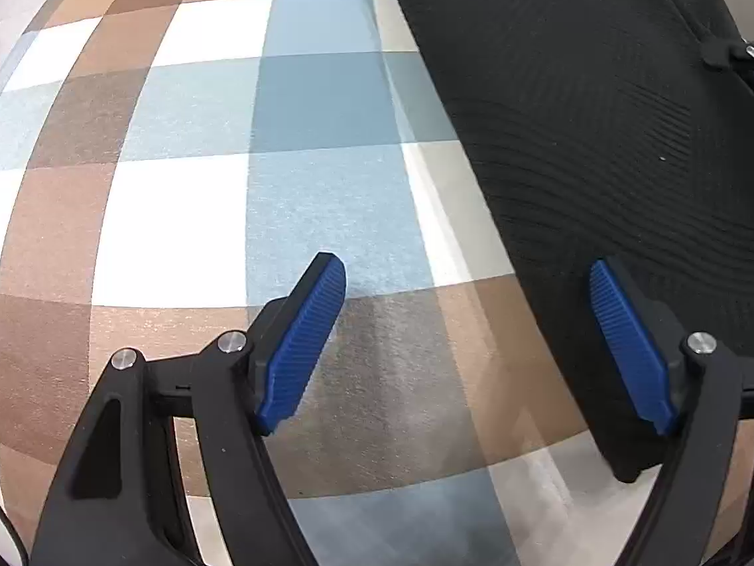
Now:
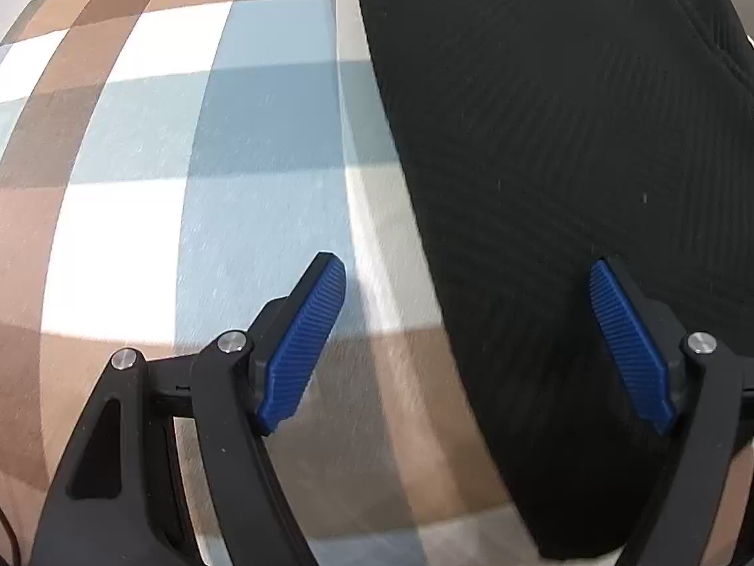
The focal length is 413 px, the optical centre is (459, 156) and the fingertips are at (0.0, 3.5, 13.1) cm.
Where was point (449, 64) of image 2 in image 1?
[490, 55]
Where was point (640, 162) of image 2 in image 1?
[655, 145]
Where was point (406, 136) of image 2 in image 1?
[463, 116]
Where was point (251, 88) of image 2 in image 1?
[302, 74]
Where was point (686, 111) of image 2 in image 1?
[691, 102]
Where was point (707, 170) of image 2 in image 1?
[711, 153]
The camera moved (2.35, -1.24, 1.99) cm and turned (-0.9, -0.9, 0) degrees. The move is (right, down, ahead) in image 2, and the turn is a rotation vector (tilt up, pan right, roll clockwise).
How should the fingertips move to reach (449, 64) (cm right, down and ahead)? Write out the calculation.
Same point in image 1: (490, 55)
Lens distortion: small
Without the rotation = (490, 55) rotated by (0.9, 0.9, 0) degrees = (497, 48)
Disparity in x = 497 − 449 = 48 px
Pixels from centre = 497 − 459 = 38 px
Depth = (focal length × move right − pixels from centre × move ahead) ÷ disparity = (413 × 2.35 − 38 × 1.99) ÷ 48 = (970.55 − 75.62) ÷ 48 = 894.93 ÷ 48 = 18.6 cm
Right of the camera = (x − centre x) × depth ÷ focal length = (449 − 459) × 18.6 ÷ 413 = -0.5 cm
Down from the camera = (y − centre y) × depth ÷ focal length = (64 − 156) × 18.6 ÷ 413 = -4.1 cm
Offset = (right, down, depth) − fingertips = (-0.5, -4.1, 18.6) − (0.0, 3.5, 13.1) = (-0.5, -7.6, 5.5) cm
Would the fingertips close on that exact spot? no
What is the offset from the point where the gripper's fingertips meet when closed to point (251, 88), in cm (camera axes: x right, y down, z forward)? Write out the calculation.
Same point in image 1: (302, 74)
Lens distortion: too large to triangulate
Estimated depth ≈ 17.7 cm
Right of the camera ≈ -9.9 cm
Down from the camera ≈ -3.2 cm
Offset = (right, down, depth) − fingertips = (-9.9, -3.2, 17.7) − (0.0, 3.5, 13.1) = (-9.9, -6.7, 4.6) cm
Would the fingertips close on that exact spot? no
